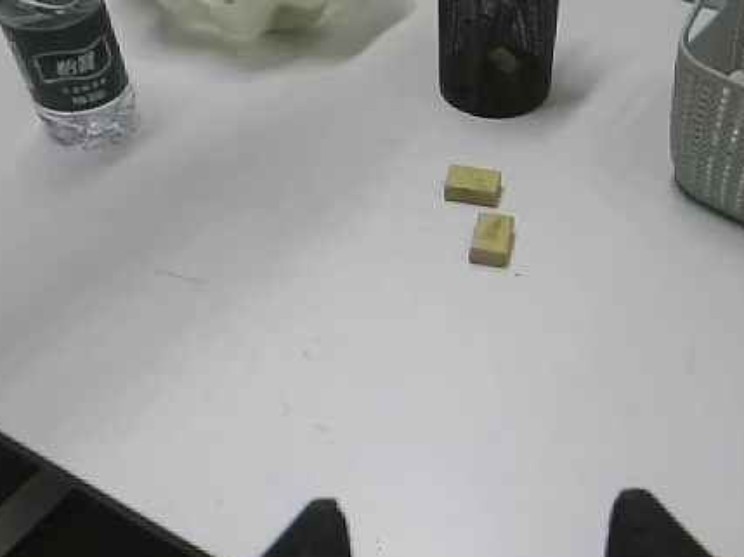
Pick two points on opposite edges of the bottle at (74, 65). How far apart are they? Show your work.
Real size ≈ 5.3 cm
Opposite edges: (27, 81), (118, 51)
Apparent size = √((118 − 27)² + (81 − 51)²) = 96 px
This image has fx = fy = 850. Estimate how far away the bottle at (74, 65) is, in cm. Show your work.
Depth = focal length × real size ÷ apparent size = 850 × 5.3 ÷ 96 = 46.9 cm
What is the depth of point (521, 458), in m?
0.400
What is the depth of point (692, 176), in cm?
50.5
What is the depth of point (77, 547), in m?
1.198
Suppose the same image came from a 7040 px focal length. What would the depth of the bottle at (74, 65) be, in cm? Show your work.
Depth = focal length × real size ÷ apparent size = 7040 × 5.3 ÷ 96 = 388.7 cm
